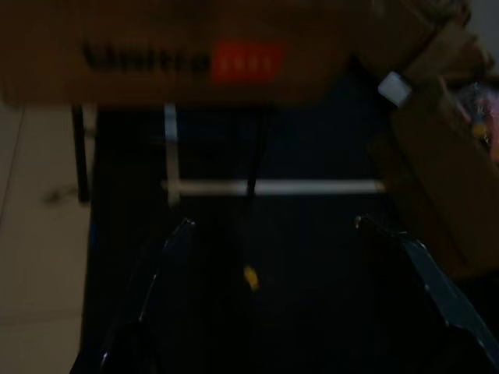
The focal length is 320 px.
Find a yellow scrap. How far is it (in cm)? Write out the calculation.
Position in the image: (249, 277)
Opposite edges: (247, 265), (255, 291)
Size in pixels = sqrt((255 - 247)^2 + (291 - 265)^2) = 27 px
Actual size ≈ 6.1 cm
Depth = focal length * actual size / size in pixels = 320 * 6.1 / 27 = 72.3 cm
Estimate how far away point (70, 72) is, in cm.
33.4
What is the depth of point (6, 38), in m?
0.29
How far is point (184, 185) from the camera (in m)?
0.81
